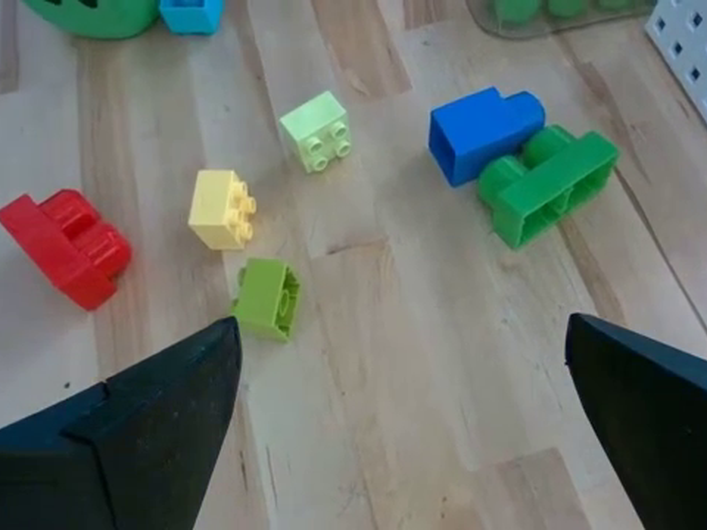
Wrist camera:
camera-to-pale green brick at (317, 131) distance:
25.5 centimeters
camera-to-yellow brick at (221, 209) distance:
24.2 centimeters
depth of the red brick at (64, 246):
24.4 centimeters
the blue brick at (482, 133) distance to camera:
24.3 centimeters
estimated depth of the olive-green brick at (267, 299):
22.1 centimeters
camera depth of point (283, 52):
31.9 centimeters
